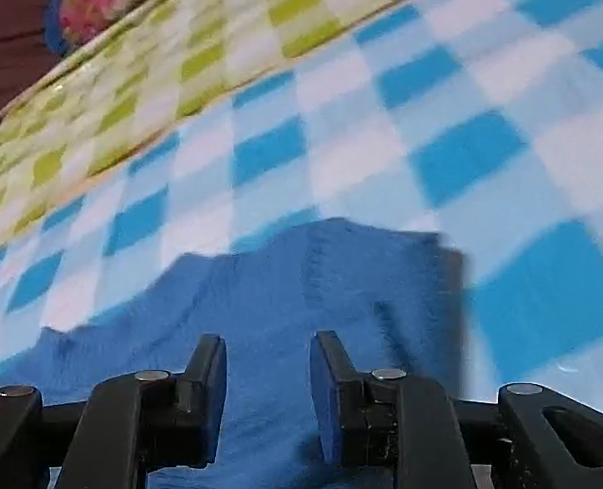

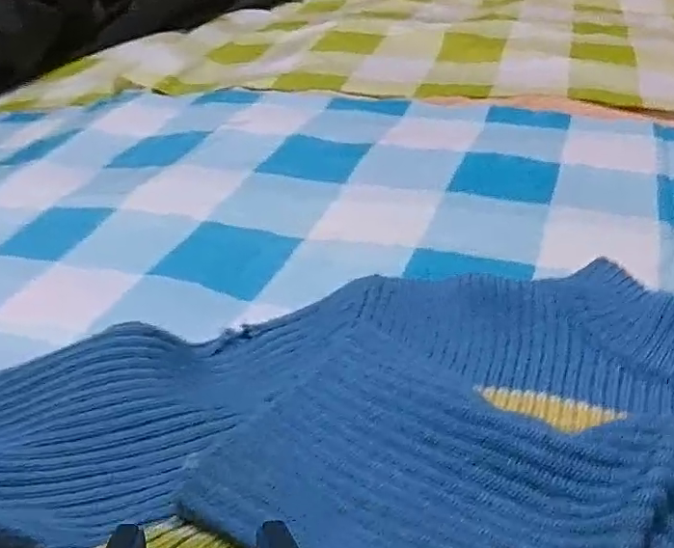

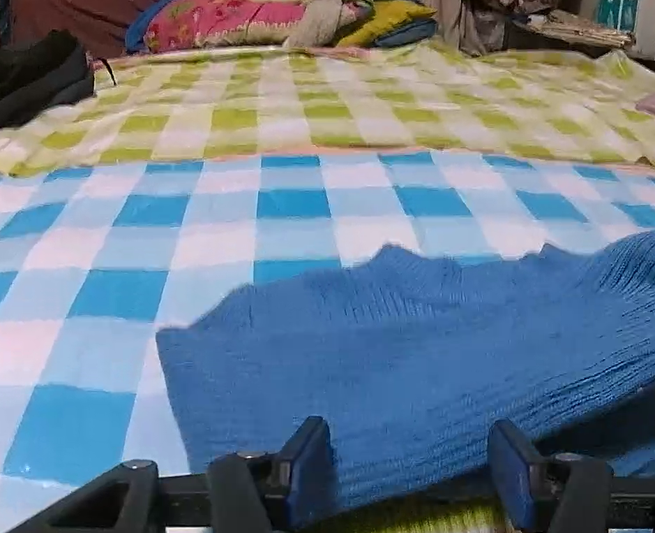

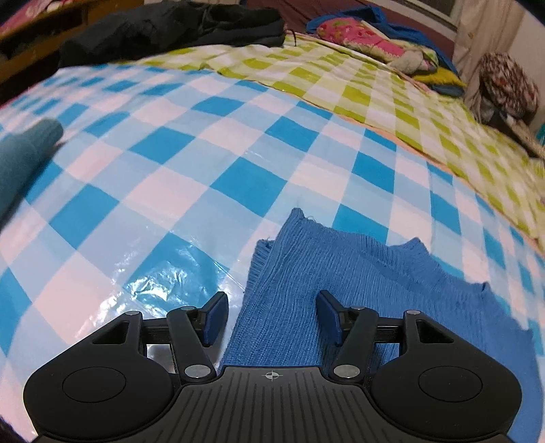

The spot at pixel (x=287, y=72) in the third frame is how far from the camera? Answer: Somewhere near 857 mm.
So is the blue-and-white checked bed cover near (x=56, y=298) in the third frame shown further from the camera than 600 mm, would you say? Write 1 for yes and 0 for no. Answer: 0
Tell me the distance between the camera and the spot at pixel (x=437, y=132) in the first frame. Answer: Its depth is about 325 mm.
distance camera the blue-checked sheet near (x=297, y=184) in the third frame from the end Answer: Approximately 394 mm.
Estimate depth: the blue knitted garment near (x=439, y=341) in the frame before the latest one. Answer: The blue knitted garment near (x=439, y=341) in the frame before the latest one sits about 222 mm away.
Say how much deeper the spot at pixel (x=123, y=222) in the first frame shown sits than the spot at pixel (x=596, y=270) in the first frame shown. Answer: Around 257 mm deeper.
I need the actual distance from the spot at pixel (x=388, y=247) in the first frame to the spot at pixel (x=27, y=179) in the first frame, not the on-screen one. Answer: Somewhere around 562 mm.
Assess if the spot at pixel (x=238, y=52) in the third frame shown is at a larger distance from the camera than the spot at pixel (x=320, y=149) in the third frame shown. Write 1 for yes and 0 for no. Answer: 1
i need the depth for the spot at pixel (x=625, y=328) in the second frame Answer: Around 247 mm.
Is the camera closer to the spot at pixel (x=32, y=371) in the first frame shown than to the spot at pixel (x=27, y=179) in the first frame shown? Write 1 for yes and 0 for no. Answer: 1
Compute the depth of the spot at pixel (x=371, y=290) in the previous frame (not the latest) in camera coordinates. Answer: Maybe 284 mm.
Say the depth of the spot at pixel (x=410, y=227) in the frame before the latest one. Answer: About 373 mm from the camera.
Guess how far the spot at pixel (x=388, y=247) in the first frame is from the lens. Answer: Around 260 mm.
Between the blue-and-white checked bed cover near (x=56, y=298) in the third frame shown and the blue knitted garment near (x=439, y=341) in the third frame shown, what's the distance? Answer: ~227 mm
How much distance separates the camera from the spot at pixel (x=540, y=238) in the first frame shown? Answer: The depth is 223 mm.
